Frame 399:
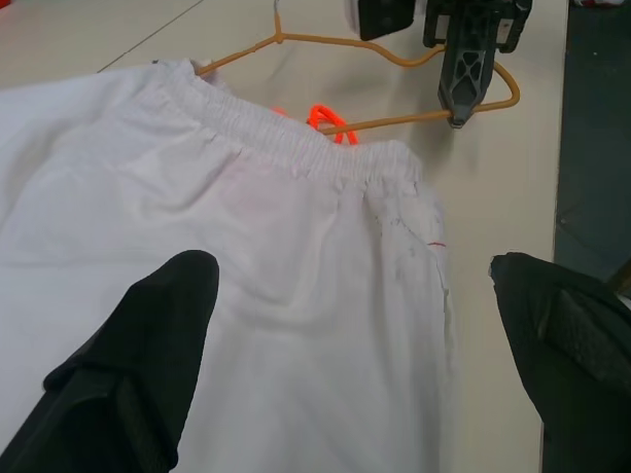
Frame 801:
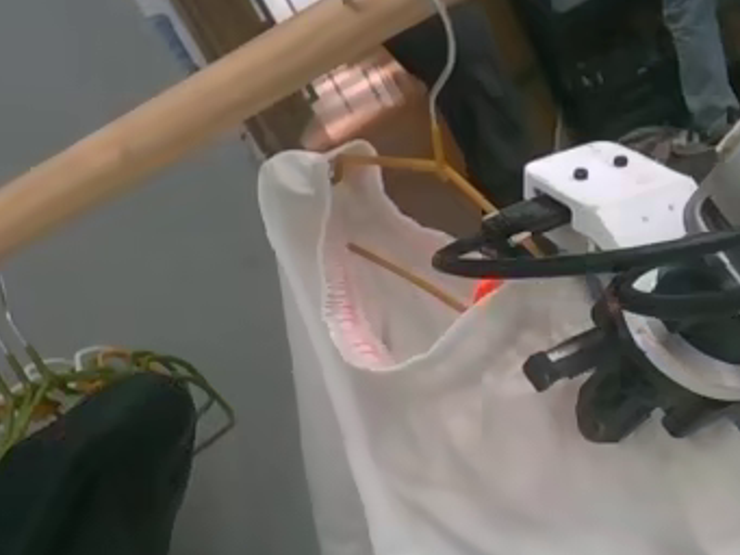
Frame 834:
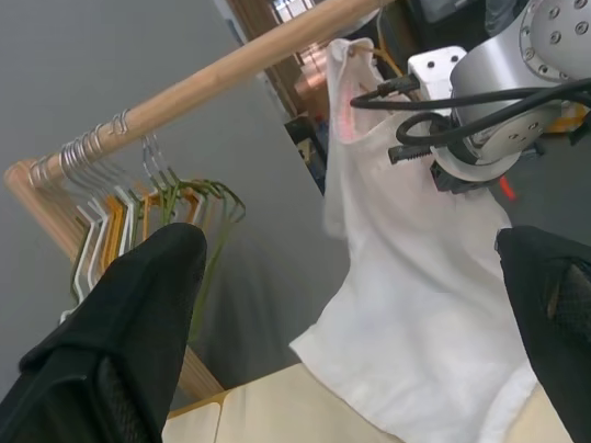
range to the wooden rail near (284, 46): 34 centimeters
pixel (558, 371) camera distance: 8 centimeters
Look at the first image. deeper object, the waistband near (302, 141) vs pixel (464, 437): The waistband near (302, 141)
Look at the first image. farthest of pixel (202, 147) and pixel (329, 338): Pixel (202, 147)
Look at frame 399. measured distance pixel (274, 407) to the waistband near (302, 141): 18 centimeters
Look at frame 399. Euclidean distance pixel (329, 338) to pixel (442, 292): 6 centimeters
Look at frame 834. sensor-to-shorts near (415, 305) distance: 40 centimeters
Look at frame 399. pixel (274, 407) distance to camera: 17 centimeters
